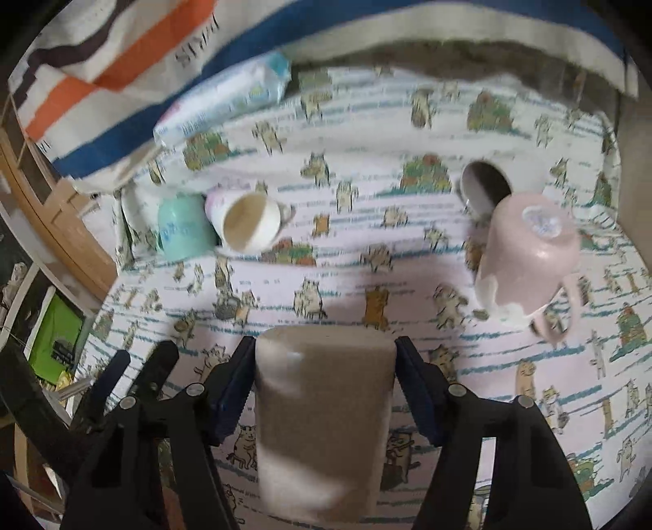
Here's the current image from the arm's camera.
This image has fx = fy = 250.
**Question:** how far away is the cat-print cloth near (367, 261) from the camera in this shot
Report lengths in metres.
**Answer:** 0.253 m

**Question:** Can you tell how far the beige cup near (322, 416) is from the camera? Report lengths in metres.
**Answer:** 0.087 m

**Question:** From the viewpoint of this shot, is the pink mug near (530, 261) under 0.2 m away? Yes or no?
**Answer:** yes

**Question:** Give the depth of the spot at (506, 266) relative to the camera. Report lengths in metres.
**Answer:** 0.147 m

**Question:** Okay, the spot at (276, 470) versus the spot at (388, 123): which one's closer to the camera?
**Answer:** the spot at (276, 470)

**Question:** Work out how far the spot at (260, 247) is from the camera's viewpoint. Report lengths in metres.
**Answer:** 0.313 m

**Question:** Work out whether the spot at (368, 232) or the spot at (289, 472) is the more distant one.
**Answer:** the spot at (368, 232)

